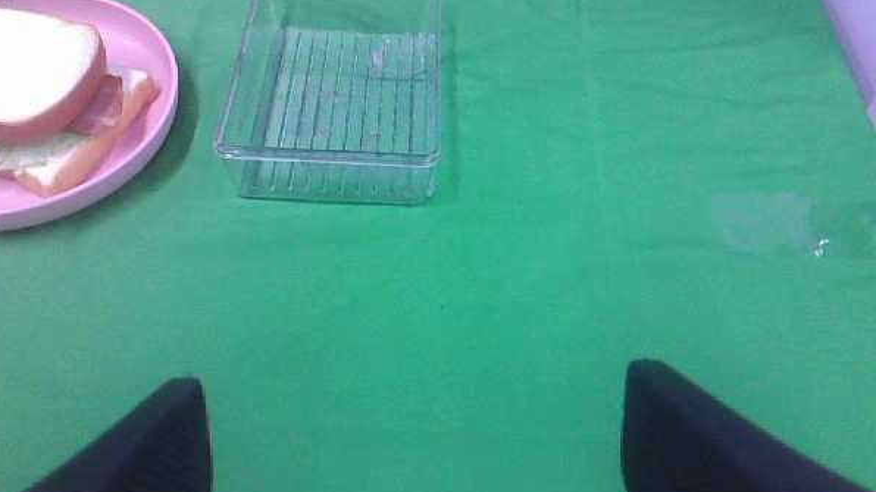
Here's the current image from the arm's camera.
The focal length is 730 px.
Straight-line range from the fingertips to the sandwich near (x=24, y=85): 407 millimeters.
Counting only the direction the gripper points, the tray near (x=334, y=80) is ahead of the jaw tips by 432 millimeters.
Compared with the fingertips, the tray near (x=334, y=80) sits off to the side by 43 millimeters left.
